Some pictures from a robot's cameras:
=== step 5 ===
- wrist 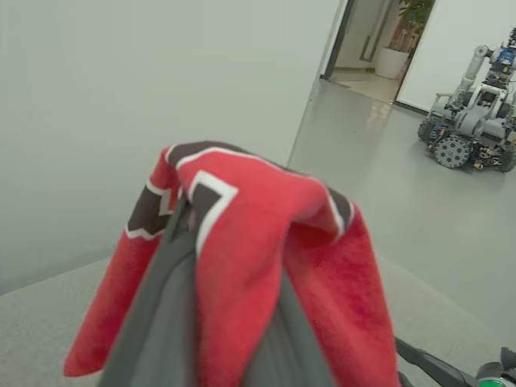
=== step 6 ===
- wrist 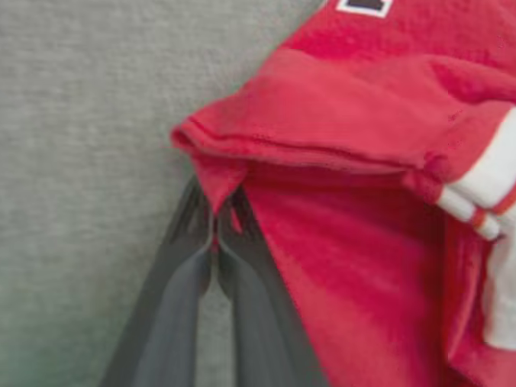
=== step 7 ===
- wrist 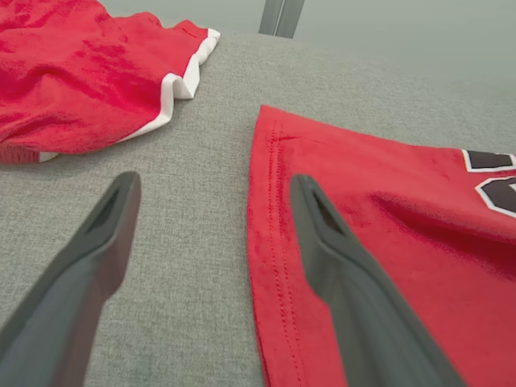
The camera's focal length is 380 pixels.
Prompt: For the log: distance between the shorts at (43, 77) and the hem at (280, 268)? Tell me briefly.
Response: It's about 18 cm.

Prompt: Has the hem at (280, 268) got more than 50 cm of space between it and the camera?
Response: no

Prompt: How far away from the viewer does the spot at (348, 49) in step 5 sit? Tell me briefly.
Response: Its depth is about 470 cm.

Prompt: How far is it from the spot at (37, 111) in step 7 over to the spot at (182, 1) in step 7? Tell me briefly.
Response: It comes to 59 cm.

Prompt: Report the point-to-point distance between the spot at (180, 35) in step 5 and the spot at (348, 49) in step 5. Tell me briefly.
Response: The distance is about 440 cm.

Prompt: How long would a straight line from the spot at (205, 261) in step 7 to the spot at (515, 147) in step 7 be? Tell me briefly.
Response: About 30 cm apart.

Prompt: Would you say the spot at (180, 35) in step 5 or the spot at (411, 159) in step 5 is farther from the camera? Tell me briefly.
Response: The spot at (411, 159) in step 5.

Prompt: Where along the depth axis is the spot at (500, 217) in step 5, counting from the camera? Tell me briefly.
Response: Roughly 225 cm.

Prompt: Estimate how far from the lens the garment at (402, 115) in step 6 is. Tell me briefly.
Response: Somewhere near 11 cm.

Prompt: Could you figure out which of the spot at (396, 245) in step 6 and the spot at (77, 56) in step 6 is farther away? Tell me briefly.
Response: The spot at (396, 245) in step 6, it's more distant.

